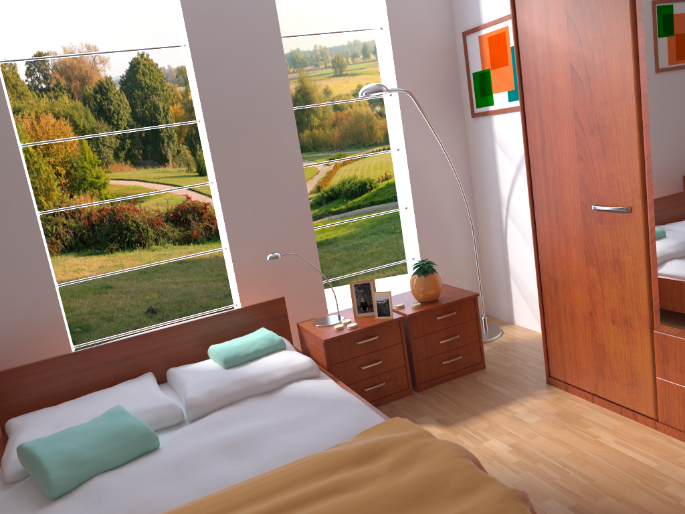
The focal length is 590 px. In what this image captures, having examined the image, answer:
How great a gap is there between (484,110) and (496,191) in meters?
0.50

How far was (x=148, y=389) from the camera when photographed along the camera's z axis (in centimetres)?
266

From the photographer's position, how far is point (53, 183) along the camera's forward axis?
186 inches

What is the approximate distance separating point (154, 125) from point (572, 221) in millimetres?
3699

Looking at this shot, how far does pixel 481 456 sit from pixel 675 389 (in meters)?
0.78

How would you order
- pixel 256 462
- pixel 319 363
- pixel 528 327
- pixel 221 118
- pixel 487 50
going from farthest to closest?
pixel 528 327 > pixel 487 50 > pixel 221 118 > pixel 319 363 > pixel 256 462

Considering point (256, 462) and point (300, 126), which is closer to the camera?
point (256, 462)

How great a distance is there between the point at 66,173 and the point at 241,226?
89.4 inches

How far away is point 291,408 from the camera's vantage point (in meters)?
2.43

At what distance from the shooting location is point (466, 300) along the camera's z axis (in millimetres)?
3133

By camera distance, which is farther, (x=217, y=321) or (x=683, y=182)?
(x=217, y=321)

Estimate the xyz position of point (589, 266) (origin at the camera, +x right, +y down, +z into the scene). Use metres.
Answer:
(1.05, 0.04, 2.52)

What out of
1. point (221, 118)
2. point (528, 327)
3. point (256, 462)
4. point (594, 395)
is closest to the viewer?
point (256, 462)

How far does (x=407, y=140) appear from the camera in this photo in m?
3.67

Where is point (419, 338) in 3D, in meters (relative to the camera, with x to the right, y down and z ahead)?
(0.39, 0.42, 3.04)

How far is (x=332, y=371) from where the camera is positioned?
9.38 ft

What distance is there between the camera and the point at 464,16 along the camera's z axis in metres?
3.59

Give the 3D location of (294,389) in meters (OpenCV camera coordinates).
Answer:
(-0.21, 0.57, 2.55)

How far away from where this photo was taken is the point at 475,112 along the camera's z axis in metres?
3.69

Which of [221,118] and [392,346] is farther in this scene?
[221,118]

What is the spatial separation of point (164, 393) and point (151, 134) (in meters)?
2.90

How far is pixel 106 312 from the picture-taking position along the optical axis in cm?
502

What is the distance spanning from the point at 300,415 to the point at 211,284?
10.5ft
